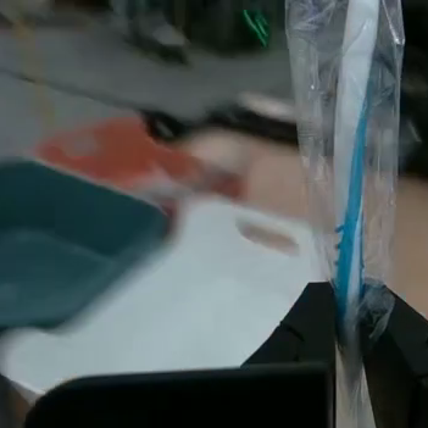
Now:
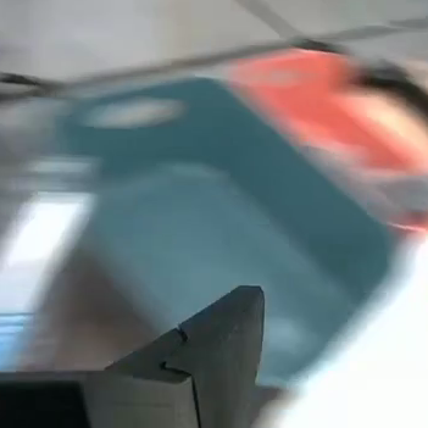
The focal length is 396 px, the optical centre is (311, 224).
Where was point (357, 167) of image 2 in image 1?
[174, 190]
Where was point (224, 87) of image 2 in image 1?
[21, 166]
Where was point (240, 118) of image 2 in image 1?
[42, 184]
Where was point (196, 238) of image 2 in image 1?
[33, 284]
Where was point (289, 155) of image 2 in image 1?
[81, 194]
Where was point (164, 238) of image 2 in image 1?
[3, 293]
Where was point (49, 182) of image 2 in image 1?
out of view
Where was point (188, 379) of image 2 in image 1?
on the gripper
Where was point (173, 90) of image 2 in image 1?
out of view
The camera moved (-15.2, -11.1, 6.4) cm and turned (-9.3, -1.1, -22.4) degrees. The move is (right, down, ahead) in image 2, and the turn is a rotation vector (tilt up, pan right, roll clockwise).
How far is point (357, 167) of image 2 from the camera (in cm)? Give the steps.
Match in image 1: (174, 190)
Lens distortion: small
Without the rotation = (174, 190) rotated by (9.3, 1.1, 22.4) degrees = (214, 75)
Disparity in x = 214 − 357 = -143 px
Pixels from centre = 214 − 311 = -97 px
Depth = (focal length × move right − pixels from centre × move ahead) ÷ disparity = (396 × (-15.2) − (-97) × 6.4) ÷ (-143) = (-6019.2 − (-620.8)) ÷ (-143) = -5398.4 ÷ (-143) = 37.8 cm
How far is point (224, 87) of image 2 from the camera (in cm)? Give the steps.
Match in image 1: (21, 166)
Lens distortion: too large to triangulate
Estimated depth ≈ 28.9 cm
